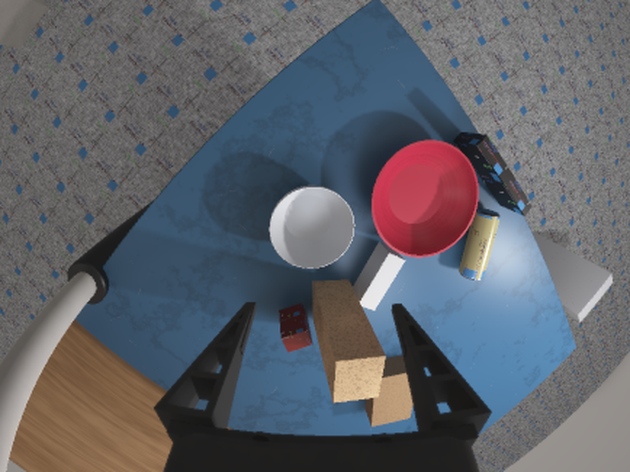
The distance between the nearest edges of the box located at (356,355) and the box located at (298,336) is 10 mm.
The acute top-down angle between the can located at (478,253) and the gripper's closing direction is 84 deg.
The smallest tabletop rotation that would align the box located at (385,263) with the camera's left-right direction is 63 deg.
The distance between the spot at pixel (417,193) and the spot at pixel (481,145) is 142 mm.
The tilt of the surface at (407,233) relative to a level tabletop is 41 deg.
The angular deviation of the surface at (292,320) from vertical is 0 deg.
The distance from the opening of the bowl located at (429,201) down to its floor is 48 mm.
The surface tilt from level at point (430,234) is 44 deg.
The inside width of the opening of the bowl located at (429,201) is 190 mm.
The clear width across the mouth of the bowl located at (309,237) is 125 mm.
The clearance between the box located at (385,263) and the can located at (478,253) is 141 mm.
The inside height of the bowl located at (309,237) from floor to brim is 59 mm.
